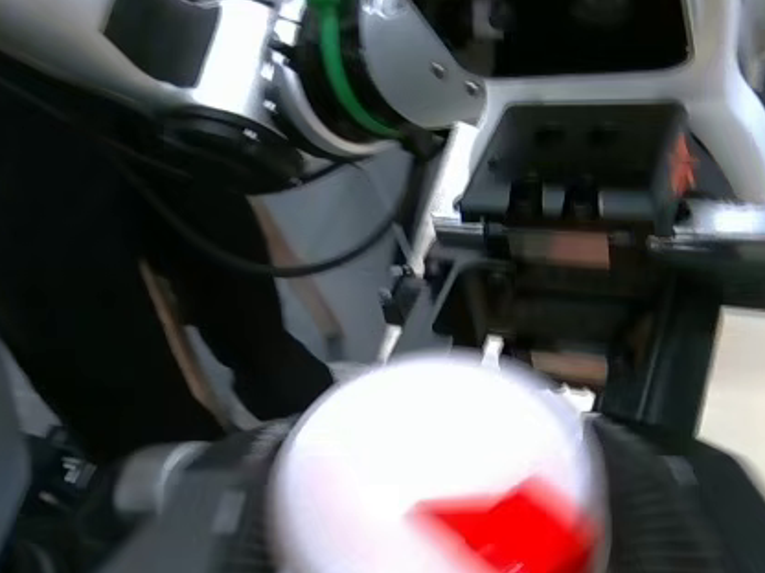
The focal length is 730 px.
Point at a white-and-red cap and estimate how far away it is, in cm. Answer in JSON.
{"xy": [440, 533], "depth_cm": 8.0}
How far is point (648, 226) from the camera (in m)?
0.125
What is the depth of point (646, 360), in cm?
12.9
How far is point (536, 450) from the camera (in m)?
0.081
